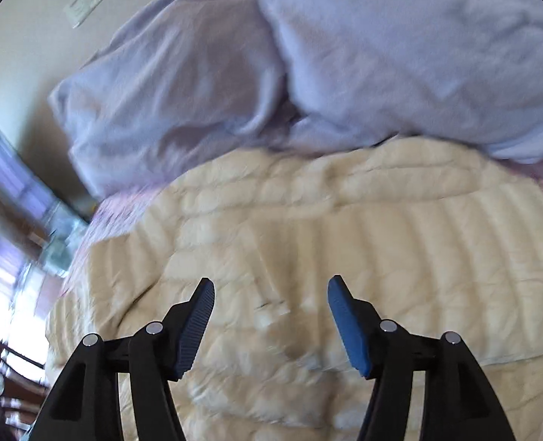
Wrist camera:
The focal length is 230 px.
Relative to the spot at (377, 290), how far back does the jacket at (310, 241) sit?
about 4.4 cm

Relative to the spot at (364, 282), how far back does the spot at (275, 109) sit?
about 12.7 cm

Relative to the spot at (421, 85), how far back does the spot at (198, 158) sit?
about 17.9 cm

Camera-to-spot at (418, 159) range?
about 21.4 cm

